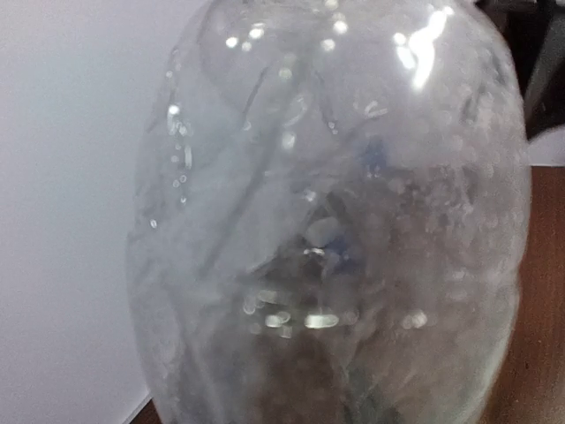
The distance from the camera to pixel (116, 389) is 442mm.
The z-distance from the camera to pixel (521, 342) is 277mm.
The estimated depth of pixel (101, 130) from the camera is 423mm.
Of pixel (525, 279) and pixel (90, 122), nearest the camera position is pixel (525, 279).
Relative to the camera, pixel (162, 21) sits at a depth of 472mm.
